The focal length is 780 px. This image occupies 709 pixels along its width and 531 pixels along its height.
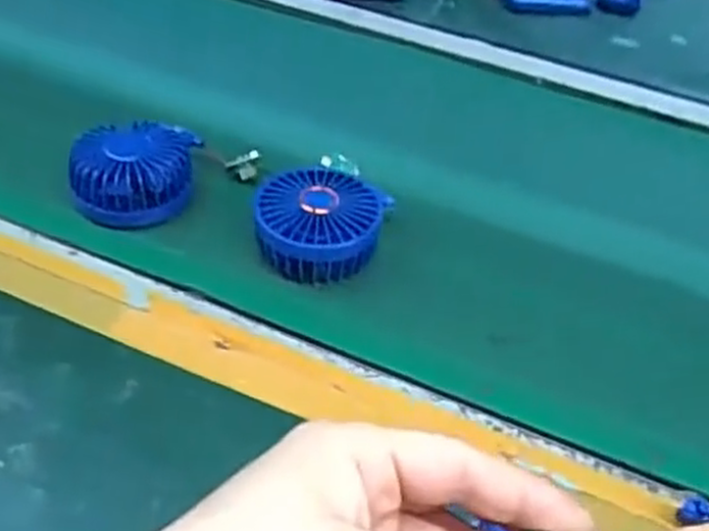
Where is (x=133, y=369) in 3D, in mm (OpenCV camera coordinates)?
(-131, 62, 465)

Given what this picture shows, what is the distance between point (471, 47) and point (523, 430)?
1.483ft

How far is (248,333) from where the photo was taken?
48.7 centimetres

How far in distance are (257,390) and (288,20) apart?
1.595ft

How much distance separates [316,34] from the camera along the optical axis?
0.81 m

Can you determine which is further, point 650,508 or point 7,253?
point 7,253

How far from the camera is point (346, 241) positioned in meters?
0.52

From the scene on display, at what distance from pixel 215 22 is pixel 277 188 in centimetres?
35.8

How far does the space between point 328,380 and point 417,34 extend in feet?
1.48

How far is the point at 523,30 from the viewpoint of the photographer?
0.80 m

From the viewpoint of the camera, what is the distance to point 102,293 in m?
0.50

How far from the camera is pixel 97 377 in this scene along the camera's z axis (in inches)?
18.10

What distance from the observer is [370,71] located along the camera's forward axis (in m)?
0.81

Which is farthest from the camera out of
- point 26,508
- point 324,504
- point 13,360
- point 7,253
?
point 7,253

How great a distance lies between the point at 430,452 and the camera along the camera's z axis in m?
0.23

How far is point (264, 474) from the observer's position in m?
0.22

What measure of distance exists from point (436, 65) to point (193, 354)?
1.480ft

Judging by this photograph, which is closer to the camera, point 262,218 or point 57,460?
point 57,460

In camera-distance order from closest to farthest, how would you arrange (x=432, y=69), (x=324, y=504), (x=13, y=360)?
(x=324, y=504) → (x=13, y=360) → (x=432, y=69)

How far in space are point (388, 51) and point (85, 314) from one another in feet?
1.48

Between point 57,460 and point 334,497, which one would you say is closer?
point 334,497

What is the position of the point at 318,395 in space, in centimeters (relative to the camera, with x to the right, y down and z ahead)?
(-2.1, 7.6, 45.6)

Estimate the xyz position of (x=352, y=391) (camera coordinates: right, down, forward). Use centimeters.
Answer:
(-0.1, 7.4, 46.0)
